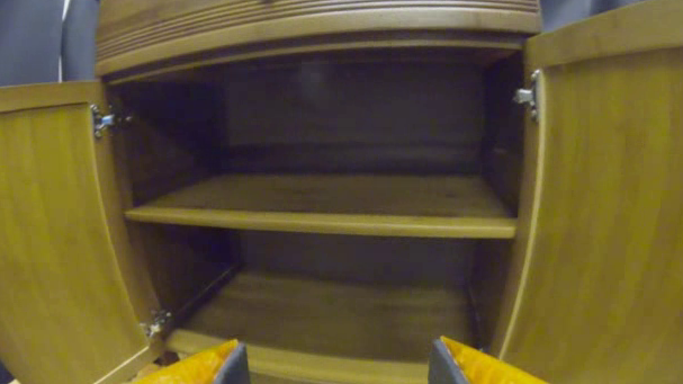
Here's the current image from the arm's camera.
Q1. What depth does the camera see pixel (x=369, y=347) at in centimetres? Round it.
A1. approximately 54 cm

Q2. Pixel (x=258, y=267) is how far from the camera in centimetres? Round it.
A2. approximately 84 cm

Q3. What's the distance between pixel (x=487, y=234) and pixel (x=369, y=347) in centimetres? Round it.
A3. approximately 33 cm

Q4. Which of pixel (x=97, y=176) or pixel (x=487, y=234) is the shorter distance from the camera?
A4. pixel (x=487, y=234)

